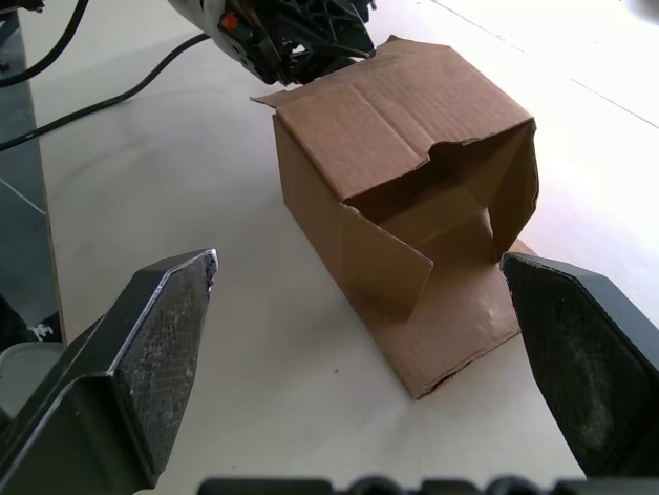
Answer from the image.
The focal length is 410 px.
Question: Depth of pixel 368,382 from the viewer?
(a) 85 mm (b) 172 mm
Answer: b

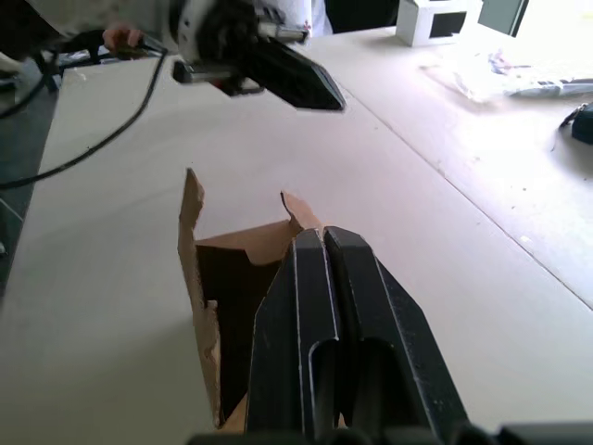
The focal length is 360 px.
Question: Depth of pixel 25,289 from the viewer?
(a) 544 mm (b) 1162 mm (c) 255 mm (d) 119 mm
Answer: c

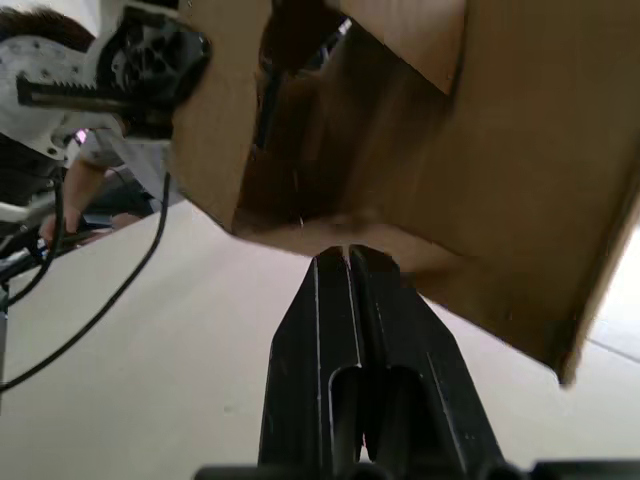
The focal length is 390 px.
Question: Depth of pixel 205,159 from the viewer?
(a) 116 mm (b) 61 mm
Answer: a

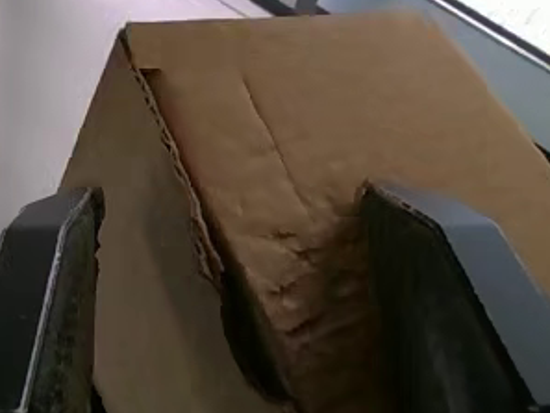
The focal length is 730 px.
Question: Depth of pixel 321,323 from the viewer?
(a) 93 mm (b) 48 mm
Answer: a

